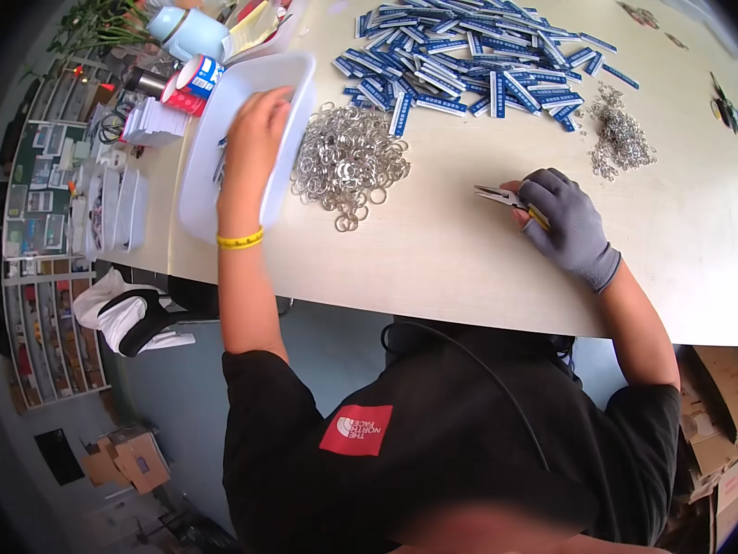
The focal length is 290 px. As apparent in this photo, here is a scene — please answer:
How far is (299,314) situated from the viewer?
123.3 centimetres

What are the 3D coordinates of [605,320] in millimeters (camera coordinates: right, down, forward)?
(303, 53, 268)

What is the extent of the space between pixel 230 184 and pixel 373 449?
29.7 cm

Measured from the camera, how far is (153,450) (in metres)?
2.02

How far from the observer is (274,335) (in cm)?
36.1

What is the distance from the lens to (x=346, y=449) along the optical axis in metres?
0.22

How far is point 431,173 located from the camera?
0.36 metres

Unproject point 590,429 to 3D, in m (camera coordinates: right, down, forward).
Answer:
(0.215, 0.147, 0.182)

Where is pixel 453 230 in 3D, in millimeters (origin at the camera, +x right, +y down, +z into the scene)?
(109, -61, 351)

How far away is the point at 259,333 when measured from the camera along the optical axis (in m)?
0.33

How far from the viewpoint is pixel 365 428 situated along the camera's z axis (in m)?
0.24

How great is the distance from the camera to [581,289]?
28.3 cm

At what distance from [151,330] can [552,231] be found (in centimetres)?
104.8

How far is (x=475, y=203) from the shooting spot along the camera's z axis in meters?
0.34
